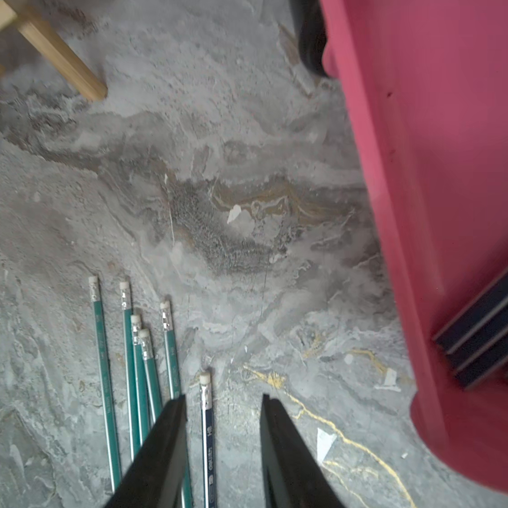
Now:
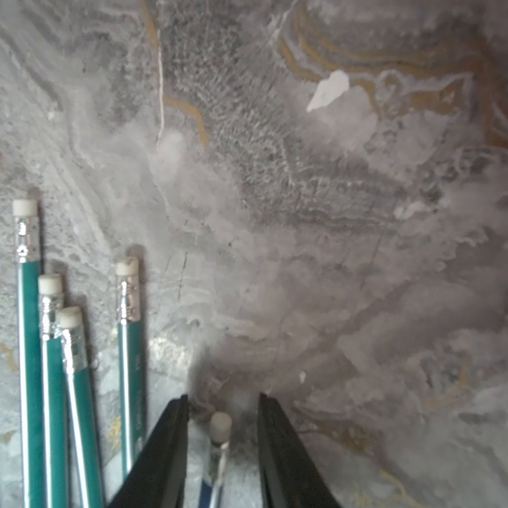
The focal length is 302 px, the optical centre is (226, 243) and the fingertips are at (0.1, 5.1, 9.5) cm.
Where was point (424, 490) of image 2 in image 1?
[314, 405]
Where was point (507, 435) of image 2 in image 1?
[345, 366]
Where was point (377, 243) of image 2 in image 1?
[265, 276]
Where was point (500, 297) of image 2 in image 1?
[323, 293]
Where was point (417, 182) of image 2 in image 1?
[275, 245]
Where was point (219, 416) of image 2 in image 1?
[212, 376]
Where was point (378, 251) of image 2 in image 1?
[266, 279]
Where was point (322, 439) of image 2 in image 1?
[260, 382]
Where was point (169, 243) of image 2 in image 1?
[181, 291]
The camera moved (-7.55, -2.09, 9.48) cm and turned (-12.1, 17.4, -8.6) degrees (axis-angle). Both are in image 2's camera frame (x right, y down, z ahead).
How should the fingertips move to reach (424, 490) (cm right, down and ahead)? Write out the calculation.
In image 1: (314, 405)
Lens distortion: small
Without the rotation = (314, 405) rotated by (12.1, -17.4, 8.6) degrees = (199, 330)
Shift in x = 199 − 424 = -225 px
Pixels from centre = 199 − 226 = -27 px
Depth = (focal length × move right − pixels from centre × move ahead) ÷ shift = (302 × (-7.55) − (-27) × 9.48) ÷ (-225) = (-2280.1 − (-255.96)) ÷ (-225) = -2024.14 ÷ (-225) = 9.0 cm
Right of the camera ≈ 5.9 cm
Down from the camera ≈ 6.9 cm
Offset = (right, down, depth) − fingertips = (5.9, 6.9, 9.0) − (0.1, 5.1, 9.5) = (5.8, 1.8, -0.5) cm
Between the fingers? no
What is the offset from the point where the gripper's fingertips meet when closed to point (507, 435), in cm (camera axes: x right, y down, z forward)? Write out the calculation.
In image 1: (345, 366)
Lens distortion: small
Without the rotation = (345, 366) rotated by (12.1, -17.4, 8.6) degrees = (231, 299)
Shift in x = 231 − 507 = -276 px
Pixels from centre = 231 − 226 = 5 px
Depth = (focal length × move right − pixels from centre × move ahead) ÷ shift = (302 × (-7.55) − 5 × 9.48) ÷ (-276) = (-2280.1 − 47.4) ÷ (-276) = -2327.5 ÷ (-276) = 8.4 cm
Right of the camera ≈ 7.9 cm
Down from the camera ≈ 5.0 cm
Offset = (right, down, depth) − fingertips = (7.9, 5.0, 8.4) − (0.1, 5.1, 9.5) = (7.8, -0.1, -1.1) cm
Between the fingers? no
